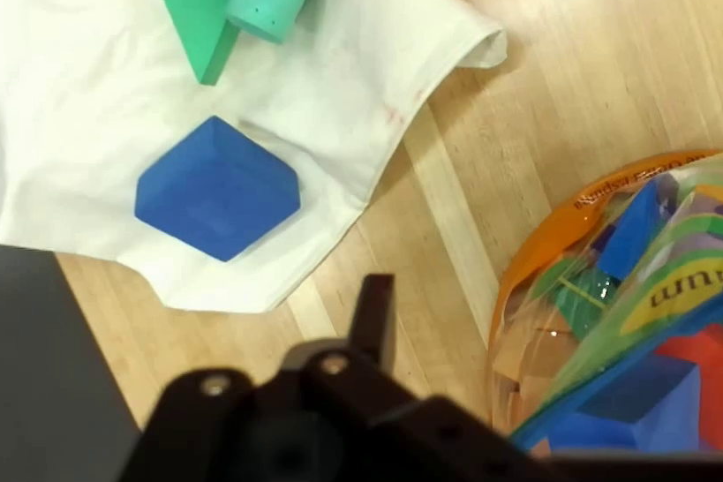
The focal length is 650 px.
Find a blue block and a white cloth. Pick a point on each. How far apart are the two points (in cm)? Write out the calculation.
Blue block: pixel (216, 187), depth: about 41.1 cm
White cloth: pixel (67, 116), depth: about 42.1 cm
Gap across the image: about 11.1 cm
Depth gap = 42.1 - 41.1 = 1.0 cm
Distance = sqrt(gap across the image^2 + depth gap^2) = sqrt(11.1^2 + 1.0^2) = 11.1 cm
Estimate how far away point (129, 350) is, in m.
0.530
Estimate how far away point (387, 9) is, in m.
0.360
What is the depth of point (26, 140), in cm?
41.8
